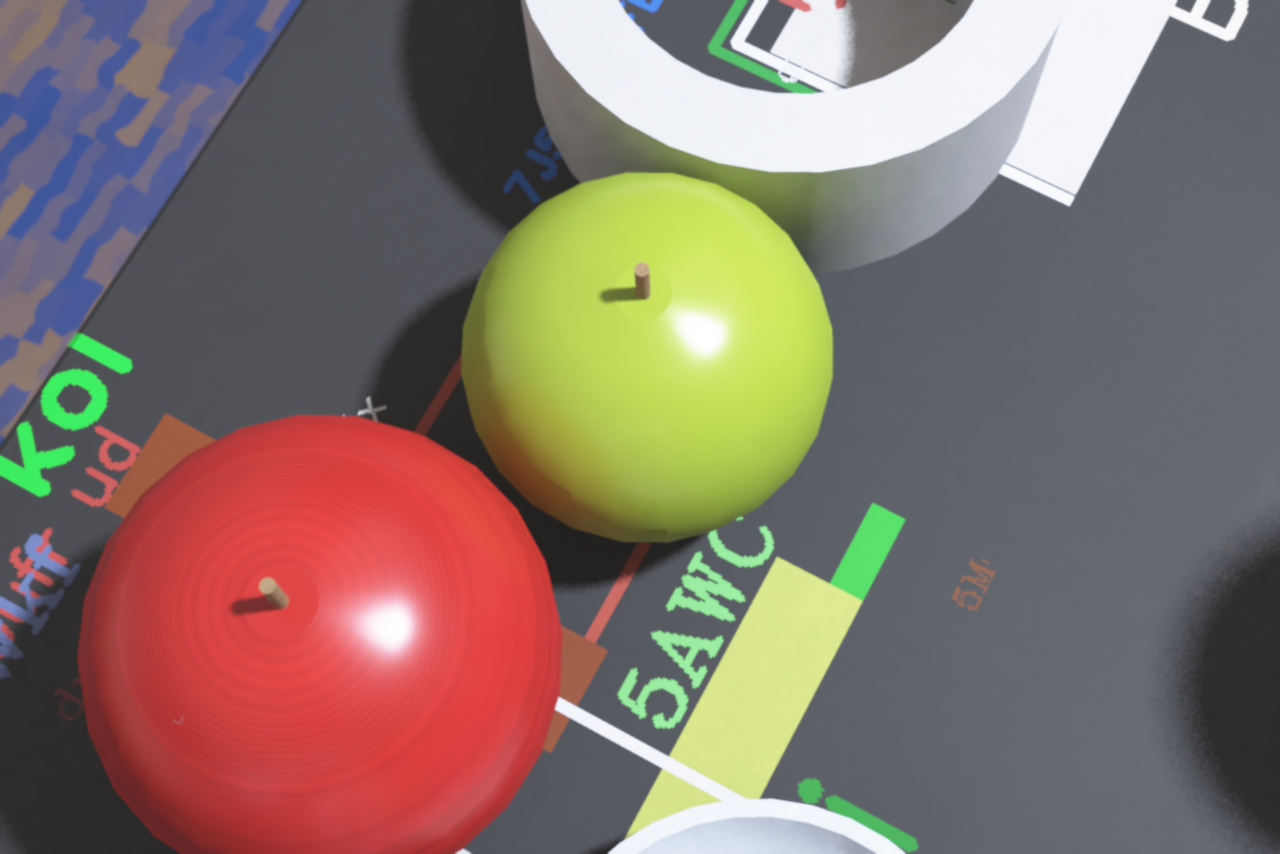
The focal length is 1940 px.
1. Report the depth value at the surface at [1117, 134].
404 millimetres.
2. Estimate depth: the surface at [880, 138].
352 millimetres.
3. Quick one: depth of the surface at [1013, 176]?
401 millimetres.
